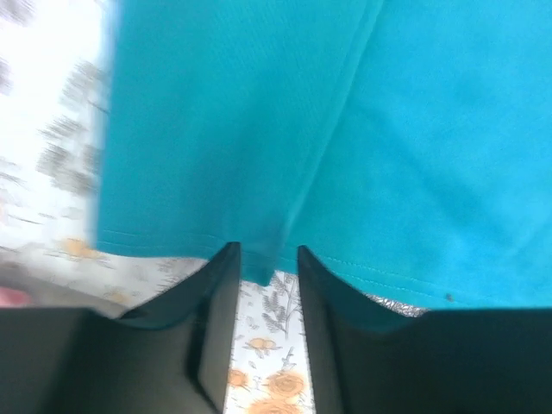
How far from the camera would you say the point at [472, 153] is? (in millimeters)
158 mm

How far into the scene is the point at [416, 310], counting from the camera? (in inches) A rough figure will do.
8 in

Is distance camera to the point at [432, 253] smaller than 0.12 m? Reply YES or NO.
NO

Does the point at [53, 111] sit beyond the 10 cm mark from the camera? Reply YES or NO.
YES

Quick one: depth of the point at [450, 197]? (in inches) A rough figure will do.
7 in

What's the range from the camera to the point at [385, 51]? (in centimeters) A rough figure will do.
14 cm

